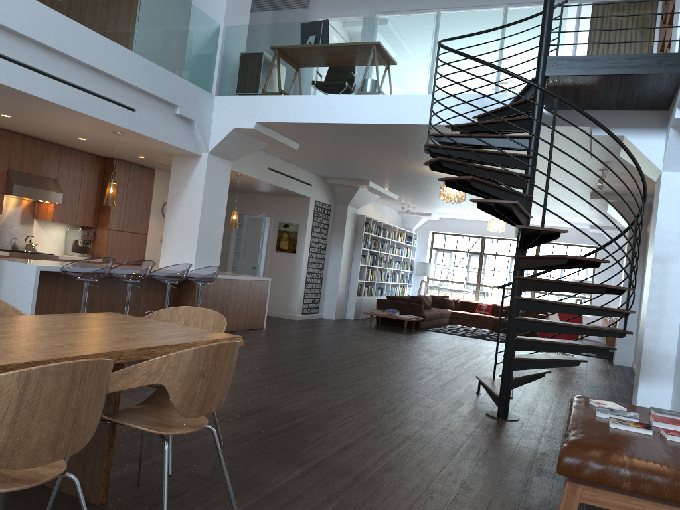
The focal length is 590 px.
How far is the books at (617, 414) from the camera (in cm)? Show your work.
Edges: (596, 411), (639, 417)
Actual size ≈ 27.7 cm
Size in the image = √((639 - 596)² + (417 - 411)²) = 43 px
Depth = focal length × actual size / size in the image = 590 × 27.7 / 43 = 380.1 cm
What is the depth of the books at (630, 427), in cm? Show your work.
Edges: (609, 421), (652, 430)
Actual size ≈ 26.0 cm
Size in the image = √((652 - 609)² + (430 - 421)²) = 44 px
Depth = focal length × actual size / size in the image = 590 × 26.0 / 44 = 348.6 cm
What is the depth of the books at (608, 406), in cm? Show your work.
Edges: (589, 402), (625, 408)
Actual size ≈ 25.2 cm
Size in the image = √((625 - 589)² + (408 - 402)²) = 36 px
Depth = focal length × actual size / size in the image = 590 × 25.2 / 36 = 413.0 cm
